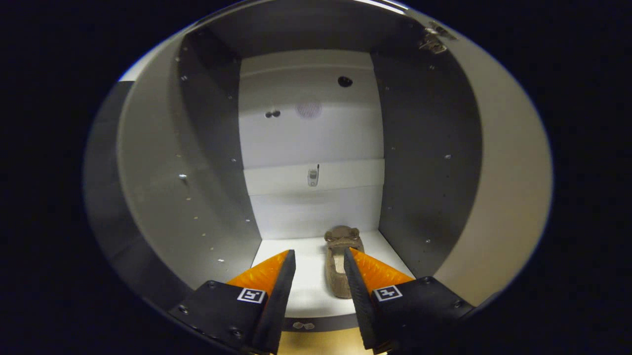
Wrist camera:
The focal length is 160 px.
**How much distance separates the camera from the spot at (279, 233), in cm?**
~42.3 centimeters

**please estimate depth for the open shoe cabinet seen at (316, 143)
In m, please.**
~0.359 meters

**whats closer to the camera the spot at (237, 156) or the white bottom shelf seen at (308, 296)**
the white bottom shelf seen at (308, 296)

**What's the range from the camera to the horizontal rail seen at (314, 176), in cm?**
~38.0 centimeters

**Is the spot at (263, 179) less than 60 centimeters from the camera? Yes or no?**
yes

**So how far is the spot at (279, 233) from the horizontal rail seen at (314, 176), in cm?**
~20.9 centimeters

